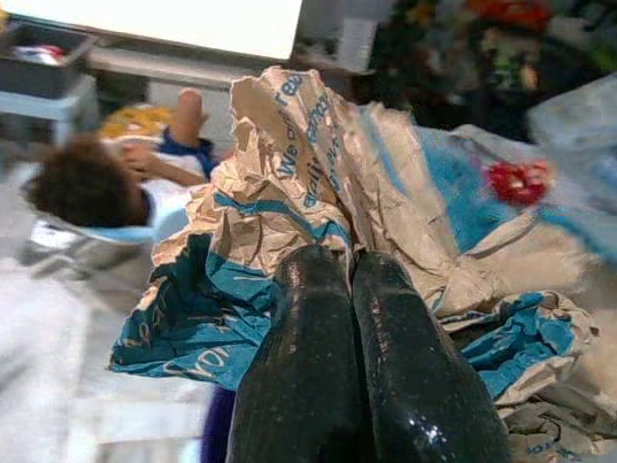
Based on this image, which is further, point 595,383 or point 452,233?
point 452,233

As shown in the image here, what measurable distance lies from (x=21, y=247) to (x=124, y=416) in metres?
0.54

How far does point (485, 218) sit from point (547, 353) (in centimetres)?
5.4

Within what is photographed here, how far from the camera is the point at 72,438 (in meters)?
0.83

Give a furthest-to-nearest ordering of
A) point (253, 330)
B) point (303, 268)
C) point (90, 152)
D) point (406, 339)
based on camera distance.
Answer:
point (90, 152)
point (253, 330)
point (303, 268)
point (406, 339)

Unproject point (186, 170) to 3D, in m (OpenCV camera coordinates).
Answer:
(-0.272, -0.136, 1.048)

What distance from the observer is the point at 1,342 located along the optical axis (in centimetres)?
93.2

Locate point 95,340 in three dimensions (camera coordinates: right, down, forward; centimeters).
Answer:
(-44.7, 23.0, 98.4)

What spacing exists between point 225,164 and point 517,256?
0.08 m

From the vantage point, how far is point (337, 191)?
0.12 meters

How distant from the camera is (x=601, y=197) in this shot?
1122mm

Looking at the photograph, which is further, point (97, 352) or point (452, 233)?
point (97, 352)

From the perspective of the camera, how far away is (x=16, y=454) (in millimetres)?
791

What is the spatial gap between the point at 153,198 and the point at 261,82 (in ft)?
2.82

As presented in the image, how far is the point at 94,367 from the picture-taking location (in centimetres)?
93.7

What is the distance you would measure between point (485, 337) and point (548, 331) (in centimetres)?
1.2

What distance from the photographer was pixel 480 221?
0.442ft

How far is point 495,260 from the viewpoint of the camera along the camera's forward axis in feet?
0.40

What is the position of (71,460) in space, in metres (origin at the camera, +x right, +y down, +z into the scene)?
(-0.406, 0.393, 0.801)

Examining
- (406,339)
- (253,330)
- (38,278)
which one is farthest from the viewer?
(38,278)

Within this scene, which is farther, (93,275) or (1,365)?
(93,275)

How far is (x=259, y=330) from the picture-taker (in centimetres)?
11.4

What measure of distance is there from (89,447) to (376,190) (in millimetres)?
894
